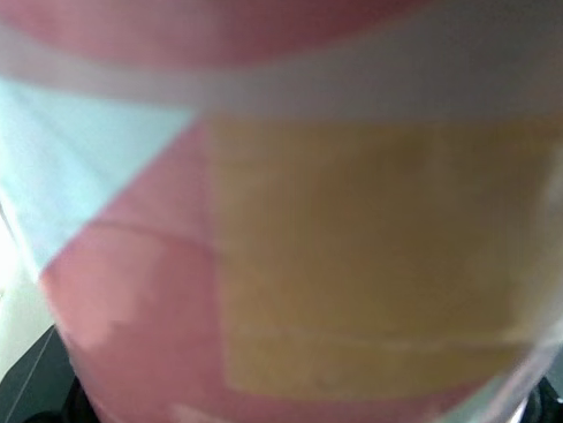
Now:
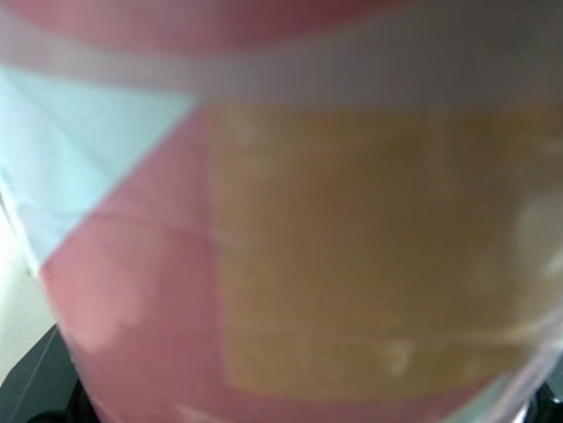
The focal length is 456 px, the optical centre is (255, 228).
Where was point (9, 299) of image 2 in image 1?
[12, 320]
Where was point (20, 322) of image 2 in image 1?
[24, 342]
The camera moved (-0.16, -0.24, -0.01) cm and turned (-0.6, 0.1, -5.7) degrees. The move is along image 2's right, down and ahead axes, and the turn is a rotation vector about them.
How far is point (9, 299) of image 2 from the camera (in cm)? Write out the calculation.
Match in image 1: (12, 320)
Lens distortion: small
Corrected for the turn = (12, 320) rotated by (0.6, -0.1, 5.7) degrees = (4, 291)
Shift in y = 291 - 299 = -8 px, too small to triangulate
Depth by eye ~ 13.9 cm
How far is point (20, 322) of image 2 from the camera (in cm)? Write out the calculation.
Match in image 1: (24, 342)
Lens distortion: small
Corrected for the turn = (24, 342) rotated by (0.6, -0.1, 5.7) degrees = (14, 314)
Shift in y = 314 - 322 = -8 px, too small to triangulate
Depth by eye ~ 13.6 cm
